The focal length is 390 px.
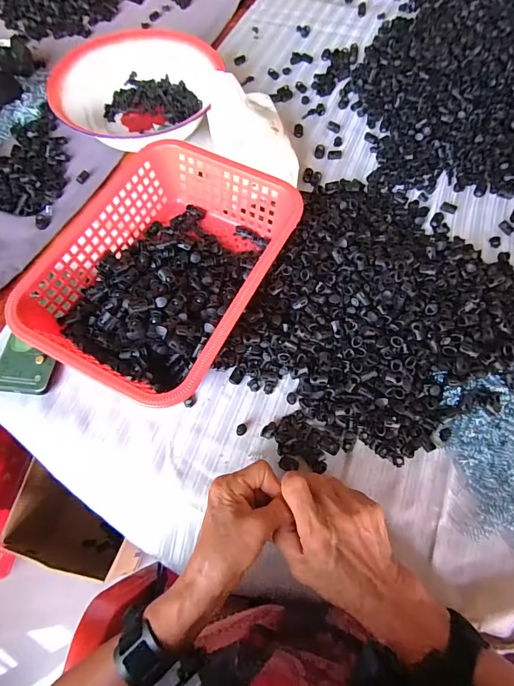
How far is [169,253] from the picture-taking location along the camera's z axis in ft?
1.549

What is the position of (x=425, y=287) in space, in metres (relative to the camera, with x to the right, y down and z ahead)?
(0.187, -0.062, 0.427)

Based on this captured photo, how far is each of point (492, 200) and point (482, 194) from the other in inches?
0.59

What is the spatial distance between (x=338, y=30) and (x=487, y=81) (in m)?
0.291

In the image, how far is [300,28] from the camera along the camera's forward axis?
0.698 meters

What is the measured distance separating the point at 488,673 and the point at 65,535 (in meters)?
0.758

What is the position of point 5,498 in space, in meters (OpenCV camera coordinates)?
(-0.492, 0.305, 0.753)

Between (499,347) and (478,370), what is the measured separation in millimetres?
34

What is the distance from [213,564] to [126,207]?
40.1 cm

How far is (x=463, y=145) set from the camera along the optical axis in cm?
54.2

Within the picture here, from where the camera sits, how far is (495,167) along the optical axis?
0.525 metres

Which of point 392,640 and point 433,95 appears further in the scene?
point 433,95

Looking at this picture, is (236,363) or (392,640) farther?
(236,363)

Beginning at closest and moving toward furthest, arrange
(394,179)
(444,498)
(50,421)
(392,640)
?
(392,640) → (444,498) → (50,421) → (394,179)

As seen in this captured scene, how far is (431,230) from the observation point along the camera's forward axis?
50.3 cm

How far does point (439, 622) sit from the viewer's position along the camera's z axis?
29.4 centimetres

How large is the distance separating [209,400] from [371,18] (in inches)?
29.62

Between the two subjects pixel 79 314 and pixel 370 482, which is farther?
pixel 79 314

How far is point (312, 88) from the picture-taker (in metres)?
0.629

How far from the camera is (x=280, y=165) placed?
0.506 metres

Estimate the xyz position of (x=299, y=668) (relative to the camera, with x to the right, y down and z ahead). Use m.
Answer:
(0.033, 0.253, 0.299)

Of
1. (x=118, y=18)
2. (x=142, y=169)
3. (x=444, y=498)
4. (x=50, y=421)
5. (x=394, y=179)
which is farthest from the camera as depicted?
(x=118, y=18)

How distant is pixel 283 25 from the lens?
70.7 cm
